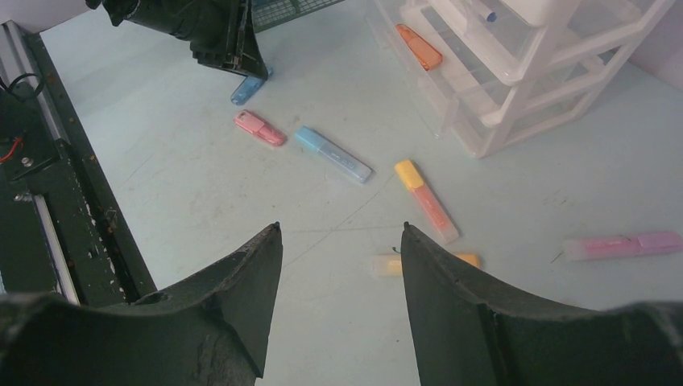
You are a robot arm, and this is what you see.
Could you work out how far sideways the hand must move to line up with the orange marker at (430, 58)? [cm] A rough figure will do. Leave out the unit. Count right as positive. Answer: +11
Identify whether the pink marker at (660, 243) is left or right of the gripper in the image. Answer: right
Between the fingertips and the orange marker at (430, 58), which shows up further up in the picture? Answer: The orange marker at (430, 58).
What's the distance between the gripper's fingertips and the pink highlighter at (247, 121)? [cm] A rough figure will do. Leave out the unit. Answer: 39
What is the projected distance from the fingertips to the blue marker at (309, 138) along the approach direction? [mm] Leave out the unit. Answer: 269
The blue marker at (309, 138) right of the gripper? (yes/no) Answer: No.
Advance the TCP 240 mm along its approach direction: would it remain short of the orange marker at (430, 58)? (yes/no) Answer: Yes.
